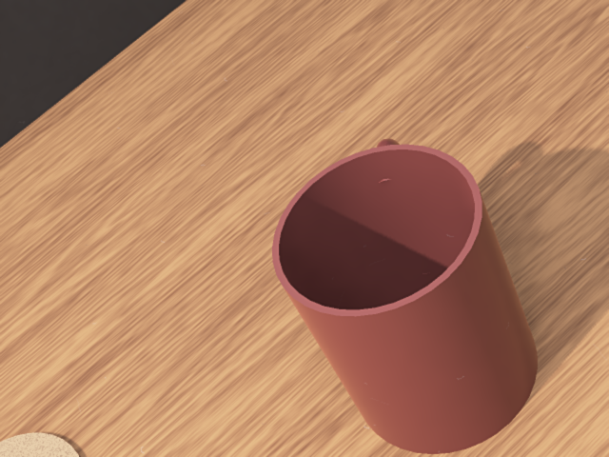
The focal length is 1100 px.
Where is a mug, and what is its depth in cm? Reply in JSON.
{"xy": [431, 339], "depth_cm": 44.0}
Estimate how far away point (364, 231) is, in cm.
51.5
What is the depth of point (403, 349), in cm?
44.2
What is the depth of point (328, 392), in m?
0.548
